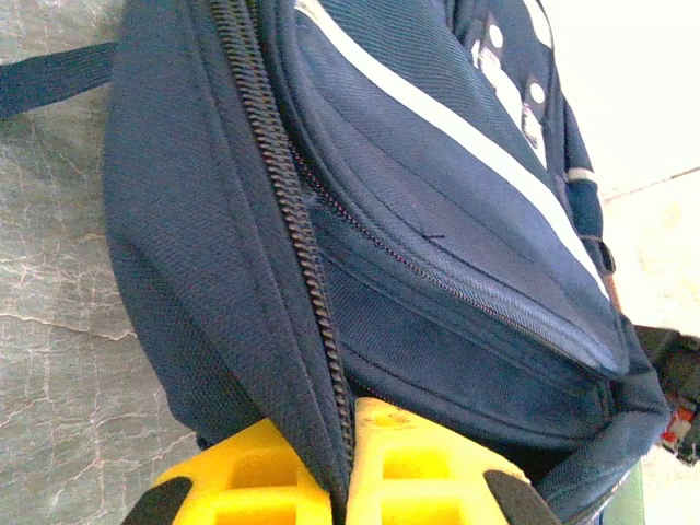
In the real scene, point <654, 499> and point <637, 482> are separated by 61 mm, point to point.
In this image, the depth of point <683, 356> is roughly 262 mm.
Point <654, 499> sits 396 mm from the camera.
The distance of point <559, 21> from point <86, 259> is about 549 mm.
